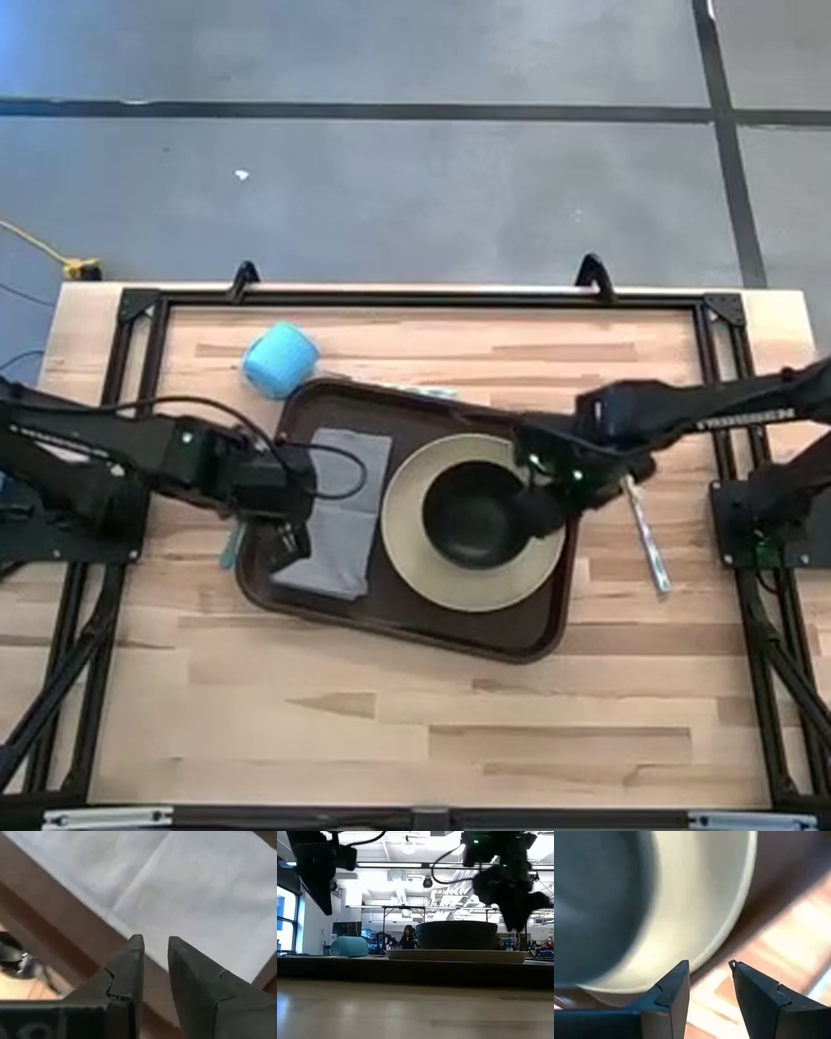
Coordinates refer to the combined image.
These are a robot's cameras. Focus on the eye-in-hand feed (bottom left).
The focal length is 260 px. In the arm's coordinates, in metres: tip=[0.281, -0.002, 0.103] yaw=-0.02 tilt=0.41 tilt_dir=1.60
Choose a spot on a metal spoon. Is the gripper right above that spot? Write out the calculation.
Metal spoon: pixel (5, 954)
Where the gripper would land: (151, 936)
Offset right in the image ~ -0.116 m
Offset up in the image ~ -0.014 m
Image right, in the arm's axes = (cos(yaw), sin(yaw)) = (cos(-0.02), sin(-0.02)) = (1.000, -0.020)
Image up, in the arm's axes = (-sin(yaw), cos(yaw)) = (0.020, 1.000)
Move = offset right * image right + offset up * image up = -0.116 * (1.000, -0.020) + (-0.014) * (0.020, 1.000) = (-0.116, -0.012) m
Target = tip + move = (0.281, -0.002) + (-0.116, -0.012) = (0.165, -0.014) m
Distance to move = sqrt((-0.116)**2 + (-0.012)**2) = 0.117 m
Lined up (within 0.02 m)? 0.117 >= 0.02, so no
